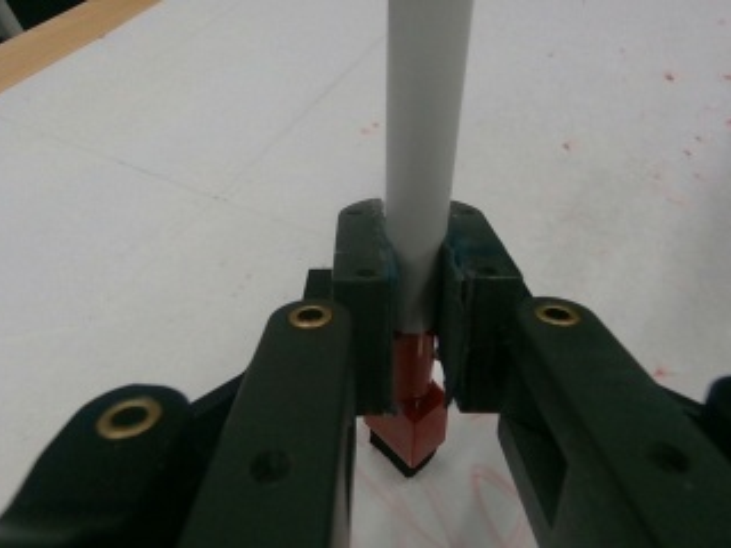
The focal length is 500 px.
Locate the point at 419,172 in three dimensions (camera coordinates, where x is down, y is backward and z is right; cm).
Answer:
(-1.8, -8.9, 1.0)

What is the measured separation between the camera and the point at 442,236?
97 mm

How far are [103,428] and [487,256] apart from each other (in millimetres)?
65

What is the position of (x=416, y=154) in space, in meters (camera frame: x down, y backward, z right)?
(-0.021, -0.087, 0.009)

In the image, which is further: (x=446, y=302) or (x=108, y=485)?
(x=446, y=302)

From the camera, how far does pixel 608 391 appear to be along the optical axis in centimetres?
6.1

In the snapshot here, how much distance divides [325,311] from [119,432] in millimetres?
33

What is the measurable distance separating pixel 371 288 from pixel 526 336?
0.085ft

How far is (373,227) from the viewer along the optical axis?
10.4 cm

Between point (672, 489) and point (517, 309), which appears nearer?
point (672, 489)

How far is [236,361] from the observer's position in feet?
0.640

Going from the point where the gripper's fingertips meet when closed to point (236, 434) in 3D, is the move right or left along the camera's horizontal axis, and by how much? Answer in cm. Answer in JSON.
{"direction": "left", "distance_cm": 2.2}

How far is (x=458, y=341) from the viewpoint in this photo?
0.090m

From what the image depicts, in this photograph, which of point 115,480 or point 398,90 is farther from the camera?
point 398,90

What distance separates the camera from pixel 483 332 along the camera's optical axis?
0.086 m

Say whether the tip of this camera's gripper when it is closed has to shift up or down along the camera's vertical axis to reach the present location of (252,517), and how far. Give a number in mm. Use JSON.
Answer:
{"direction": "down", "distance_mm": 28}

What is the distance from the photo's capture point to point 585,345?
6.9cm

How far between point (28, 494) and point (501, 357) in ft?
0.224

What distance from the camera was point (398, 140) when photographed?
0.088m

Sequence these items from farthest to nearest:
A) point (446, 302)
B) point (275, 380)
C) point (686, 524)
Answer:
point (446, 302) > point (275, 380) > point (686, 524)

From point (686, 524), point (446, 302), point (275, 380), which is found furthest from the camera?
point (446, 302)

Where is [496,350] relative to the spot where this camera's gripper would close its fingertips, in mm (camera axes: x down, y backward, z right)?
(18, 21, 15)

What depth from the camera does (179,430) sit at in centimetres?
5.9

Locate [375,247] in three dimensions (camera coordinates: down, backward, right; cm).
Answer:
(-0.5, -9.4, 0.2)

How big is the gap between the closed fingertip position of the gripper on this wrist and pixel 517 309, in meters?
0.034

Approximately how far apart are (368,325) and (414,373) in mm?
35
